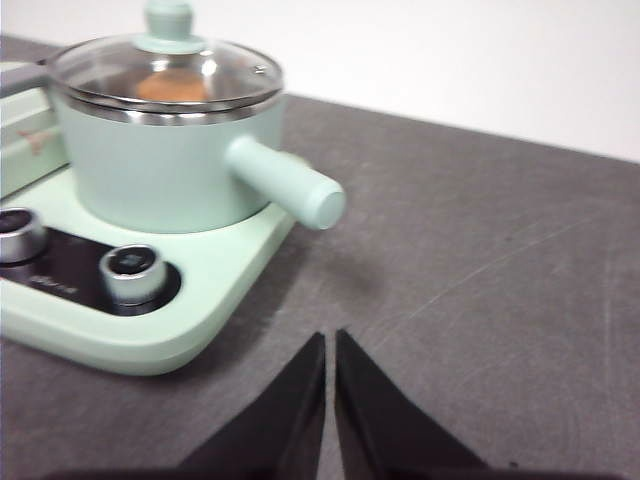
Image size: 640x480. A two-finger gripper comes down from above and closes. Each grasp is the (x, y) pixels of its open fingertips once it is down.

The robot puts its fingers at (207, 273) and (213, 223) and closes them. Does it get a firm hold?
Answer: No

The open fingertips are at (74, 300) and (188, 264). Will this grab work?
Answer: Yes

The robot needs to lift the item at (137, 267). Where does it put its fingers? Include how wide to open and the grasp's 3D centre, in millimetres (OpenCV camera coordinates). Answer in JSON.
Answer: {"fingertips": [[83, 290], [183, 272]], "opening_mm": 55, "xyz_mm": [-113, 25, 266]}

